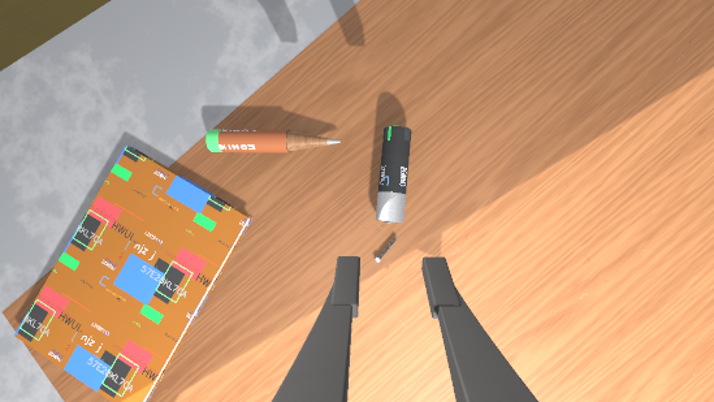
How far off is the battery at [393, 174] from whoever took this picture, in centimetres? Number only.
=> 22.9
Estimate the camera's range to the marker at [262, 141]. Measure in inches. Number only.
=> 9.5
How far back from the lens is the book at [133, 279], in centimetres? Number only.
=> 25.3
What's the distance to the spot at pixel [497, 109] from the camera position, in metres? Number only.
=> 0.245
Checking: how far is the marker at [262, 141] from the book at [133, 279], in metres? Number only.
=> 0.148
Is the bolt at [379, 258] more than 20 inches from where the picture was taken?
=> Nope
